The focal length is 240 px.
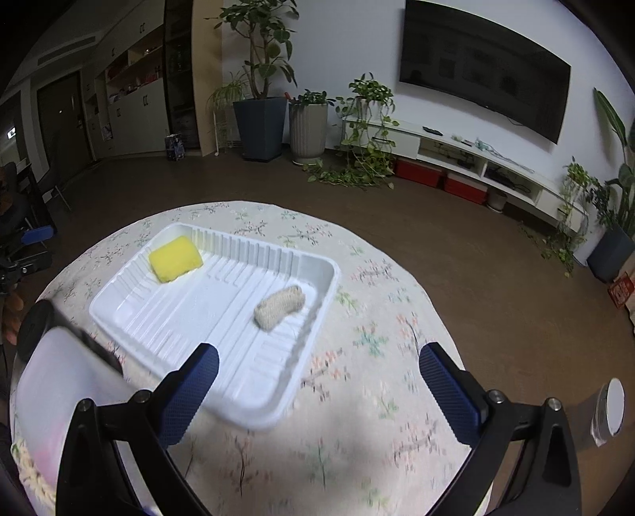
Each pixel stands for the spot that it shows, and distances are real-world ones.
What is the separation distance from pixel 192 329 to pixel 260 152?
1853mm

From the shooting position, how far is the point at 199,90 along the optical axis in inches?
60.80

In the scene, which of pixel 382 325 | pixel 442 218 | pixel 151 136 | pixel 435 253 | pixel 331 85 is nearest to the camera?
pixel 382 325

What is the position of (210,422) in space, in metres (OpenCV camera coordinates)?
(-0.094, 0.128, 0.168)

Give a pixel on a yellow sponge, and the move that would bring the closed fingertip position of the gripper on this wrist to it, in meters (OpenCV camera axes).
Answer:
(175, 258), offset (-0.187, -0.059, 0.149)

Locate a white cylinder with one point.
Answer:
(609, 413)

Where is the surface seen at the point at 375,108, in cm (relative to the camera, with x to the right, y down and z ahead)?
(37.5, -109.4, 129.2)

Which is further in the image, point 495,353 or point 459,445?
point 495,353

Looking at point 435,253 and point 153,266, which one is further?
point 435,253

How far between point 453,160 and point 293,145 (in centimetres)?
120.4

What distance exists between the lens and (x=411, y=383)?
203 mm

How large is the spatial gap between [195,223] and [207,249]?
0.293 ft

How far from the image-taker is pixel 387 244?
1102 mm

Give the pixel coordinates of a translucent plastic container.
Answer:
[55, 393]

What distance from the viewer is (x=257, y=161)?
1815 mm

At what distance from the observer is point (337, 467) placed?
0.492ft

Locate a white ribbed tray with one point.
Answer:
(119, 296)

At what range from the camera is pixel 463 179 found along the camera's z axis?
1.434m

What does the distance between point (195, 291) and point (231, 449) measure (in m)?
0.187

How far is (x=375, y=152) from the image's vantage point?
1.384 meters

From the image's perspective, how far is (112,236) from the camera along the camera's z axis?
34.9cm
